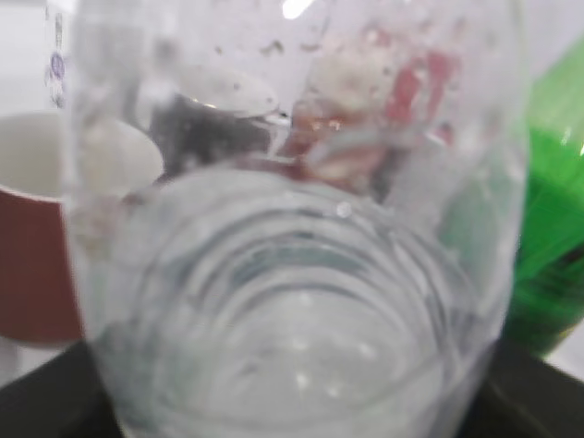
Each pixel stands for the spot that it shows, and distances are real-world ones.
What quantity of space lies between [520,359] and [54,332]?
0.191m

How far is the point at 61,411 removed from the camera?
0.062 metres

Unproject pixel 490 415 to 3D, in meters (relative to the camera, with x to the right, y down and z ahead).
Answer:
(0.028, 0.028, 0.066)

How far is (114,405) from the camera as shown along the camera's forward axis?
0.074 meters

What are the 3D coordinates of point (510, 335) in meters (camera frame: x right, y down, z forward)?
(0.076, 0.041, 0.160)

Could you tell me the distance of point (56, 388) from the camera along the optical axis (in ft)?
0.226

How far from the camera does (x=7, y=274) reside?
6.94 inches

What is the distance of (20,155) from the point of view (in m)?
0.212

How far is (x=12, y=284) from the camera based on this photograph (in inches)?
7.05

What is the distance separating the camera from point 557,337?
0.161 metres

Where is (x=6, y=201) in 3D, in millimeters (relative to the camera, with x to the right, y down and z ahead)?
(-99, -6, 160)

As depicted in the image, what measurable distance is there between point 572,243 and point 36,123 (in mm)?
224

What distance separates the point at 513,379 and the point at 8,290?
182 millimetres

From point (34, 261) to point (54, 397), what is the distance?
127 millimetres

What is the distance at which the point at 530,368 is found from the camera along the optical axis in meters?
0.073

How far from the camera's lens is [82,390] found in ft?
0.224

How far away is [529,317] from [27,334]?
0.198m

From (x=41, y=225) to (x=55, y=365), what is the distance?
0.108 meters
